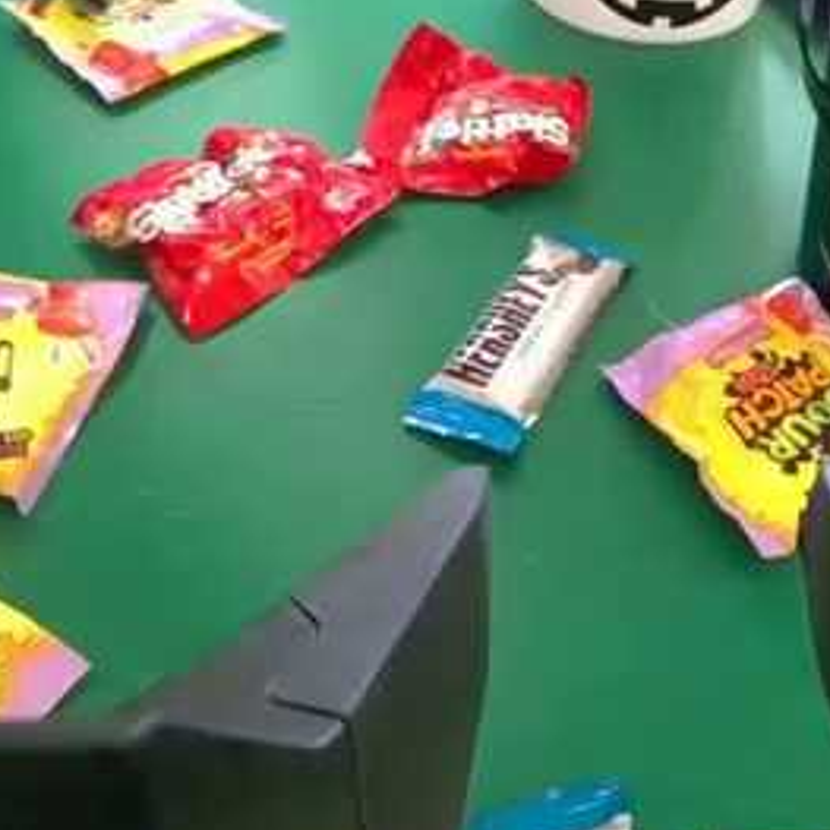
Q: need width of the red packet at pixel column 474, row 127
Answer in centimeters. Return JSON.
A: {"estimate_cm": 7.8}
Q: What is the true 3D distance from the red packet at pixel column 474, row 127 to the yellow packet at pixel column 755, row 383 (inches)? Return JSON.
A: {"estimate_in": 5.5}
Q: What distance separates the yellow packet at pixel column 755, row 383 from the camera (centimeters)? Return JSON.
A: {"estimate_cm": 29.4}
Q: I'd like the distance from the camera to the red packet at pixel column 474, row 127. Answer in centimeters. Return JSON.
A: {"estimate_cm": 36.1}
